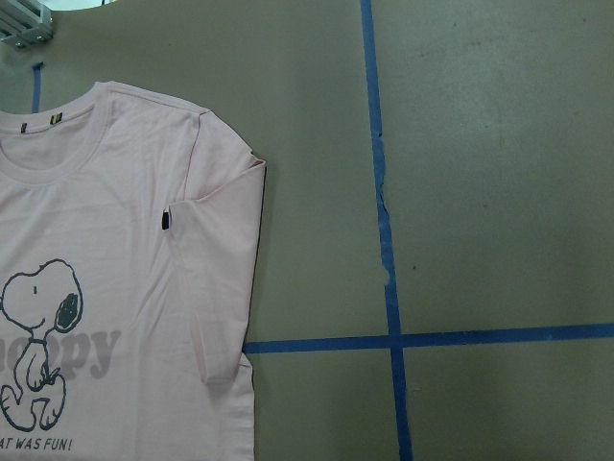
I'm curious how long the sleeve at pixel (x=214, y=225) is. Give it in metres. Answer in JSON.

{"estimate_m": 0.225}

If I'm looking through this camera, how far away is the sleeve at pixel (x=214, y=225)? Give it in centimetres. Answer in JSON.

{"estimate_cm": 42.1}

